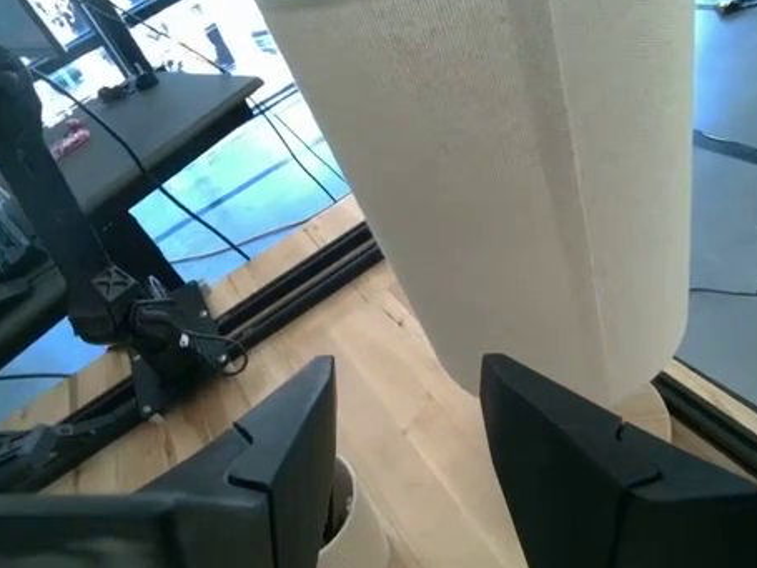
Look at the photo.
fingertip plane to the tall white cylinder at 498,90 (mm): 78
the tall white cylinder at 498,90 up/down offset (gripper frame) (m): 0.053 up
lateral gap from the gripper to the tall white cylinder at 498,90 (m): 0.029 right
